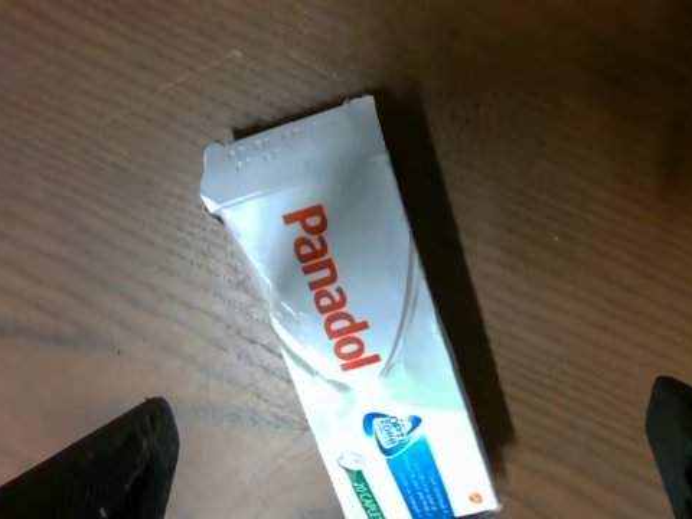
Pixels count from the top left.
How far forward of the tool tip is the white Panadol box @ x=358, y=366, along the tool axis (mm)? Answer: About 34 millimetres
Exercise: find the lateral displacement from the fingertips to the white Panadol box @ x=358, y=366. [mm] Answer: Left 13 millimetres
